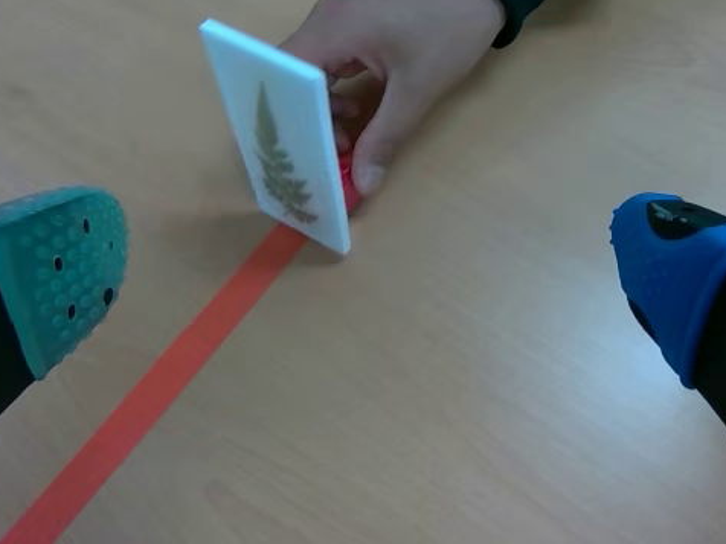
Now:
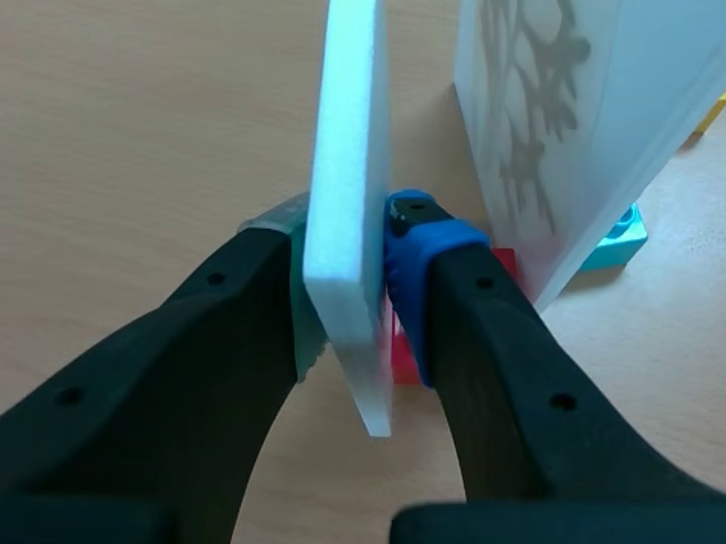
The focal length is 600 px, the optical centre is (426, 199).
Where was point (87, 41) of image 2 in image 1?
[527, 189]
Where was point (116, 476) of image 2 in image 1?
on the gripper
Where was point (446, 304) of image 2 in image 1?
on the gripper
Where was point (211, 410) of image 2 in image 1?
on the gripper
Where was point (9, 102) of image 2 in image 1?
[471, 222]
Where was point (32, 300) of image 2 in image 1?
[482, 377]
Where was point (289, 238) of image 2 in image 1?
on the gripper
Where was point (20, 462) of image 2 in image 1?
on the gripper
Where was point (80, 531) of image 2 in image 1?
on the gripper
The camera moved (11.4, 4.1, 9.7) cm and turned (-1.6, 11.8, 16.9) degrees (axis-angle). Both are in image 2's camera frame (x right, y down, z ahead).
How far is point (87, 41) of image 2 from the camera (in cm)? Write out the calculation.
Same point in image 1: (527, 189)
Lens distortion: small
Without the rotation = (527, 189) rotated by (1.6, -11.8, -16.9) degrees = (395, 162)
Shift in x = 395 - 87 = 308 px
Pixels from centre = 395 - 426 = -31 px
Depth = (focal length * move right - pixels from centre * move ahead) / shift = (600 * 11.4 - (-31) * 9.7) / 308 = (6840 - (-300.7)) / 308 = 7140.7 / 308 = 23.2 cm
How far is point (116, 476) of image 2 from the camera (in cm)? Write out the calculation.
Same point in image 1: it moves with the camera, so can't triangulate
Depth by eye: about 6.1 cm
